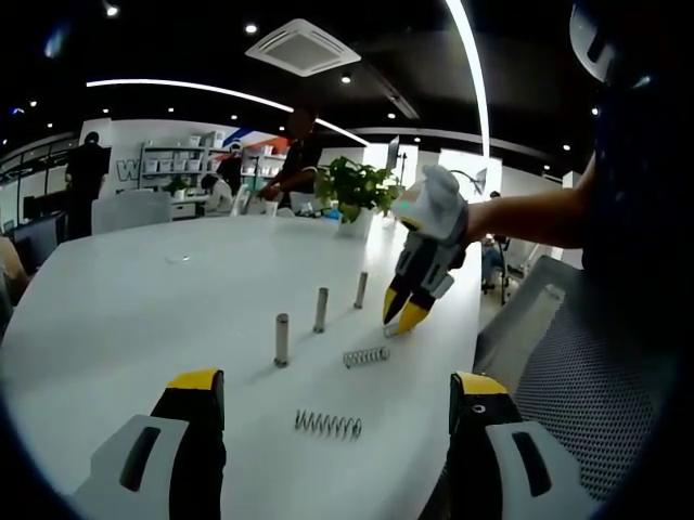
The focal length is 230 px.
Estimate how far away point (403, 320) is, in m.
0.270
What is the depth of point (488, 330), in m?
0.307
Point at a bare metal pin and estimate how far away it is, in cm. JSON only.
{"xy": [319, 327], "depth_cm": 28.3}
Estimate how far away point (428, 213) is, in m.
0.225
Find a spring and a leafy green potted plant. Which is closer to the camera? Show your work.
Spring: at (307, 421), depth: about 15.7 cm
Leafy green potted plant: at (350, 183), depth: about 82.7 cm
Depths: 15.7 < 82.7
Closer: spring
